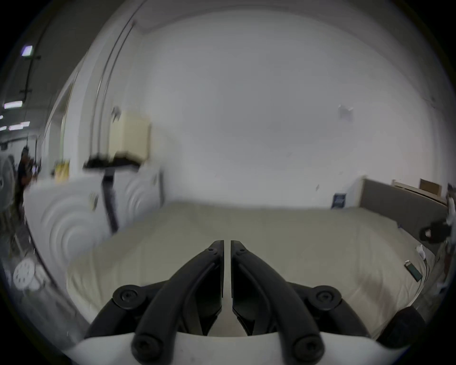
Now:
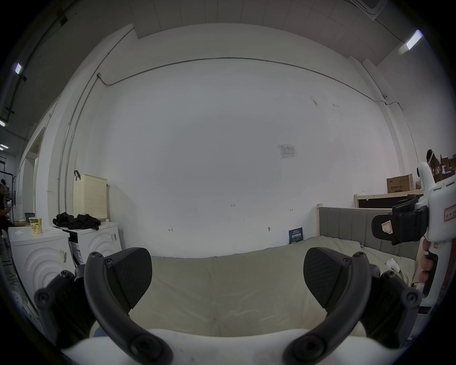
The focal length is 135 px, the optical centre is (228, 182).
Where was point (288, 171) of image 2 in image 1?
[343, 134]
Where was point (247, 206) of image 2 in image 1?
[301, 159]
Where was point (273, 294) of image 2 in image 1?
[329, 250]
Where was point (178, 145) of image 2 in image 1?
[234, 87]
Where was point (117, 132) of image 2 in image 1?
[160, 76]
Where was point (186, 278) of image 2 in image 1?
[238, 224]
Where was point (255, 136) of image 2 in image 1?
[315, 90]
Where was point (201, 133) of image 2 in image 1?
[259, 78]
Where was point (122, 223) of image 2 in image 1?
[164, 165]
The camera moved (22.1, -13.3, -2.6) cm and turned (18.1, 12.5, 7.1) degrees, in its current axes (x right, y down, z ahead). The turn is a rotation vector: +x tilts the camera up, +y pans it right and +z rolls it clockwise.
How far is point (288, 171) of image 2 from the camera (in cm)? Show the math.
Same point in image 1: (343, 134)
Lens distortion: too large to triangulate
Depth by eye ≈ 136.2 cm
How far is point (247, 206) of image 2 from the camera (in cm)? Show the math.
Same point in image 1: (301, 159)
Lens distortion: too large to triangulate
Depth by eye ≈ 129.5 cm
